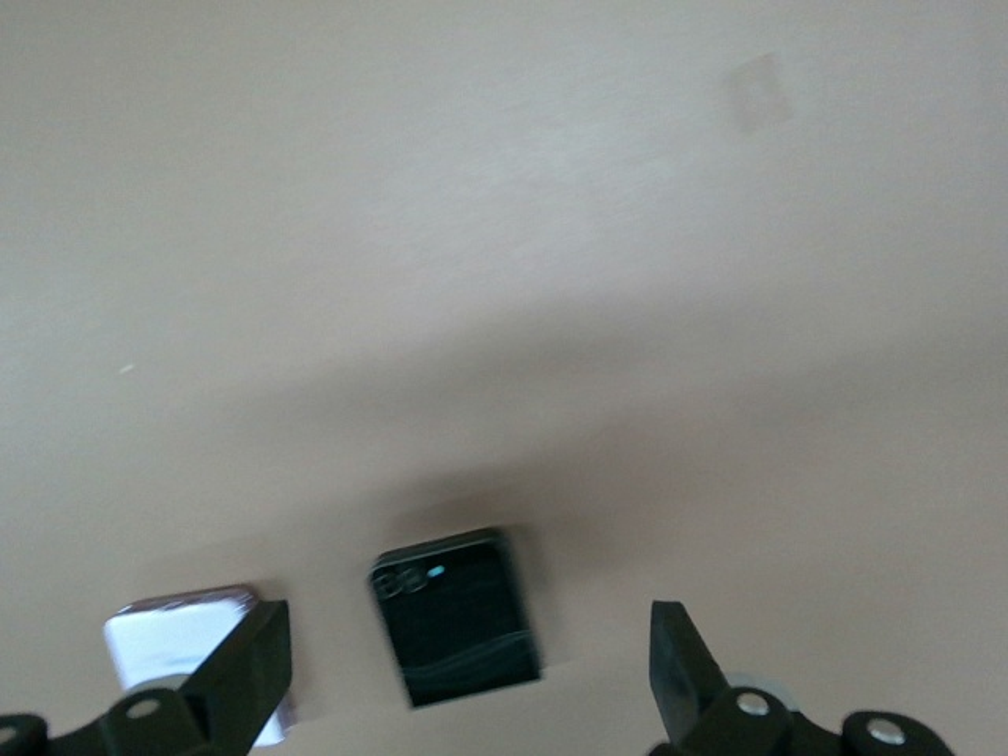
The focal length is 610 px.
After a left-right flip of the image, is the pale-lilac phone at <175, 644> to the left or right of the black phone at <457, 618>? right
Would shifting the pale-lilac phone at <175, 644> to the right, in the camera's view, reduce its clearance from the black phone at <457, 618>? yes
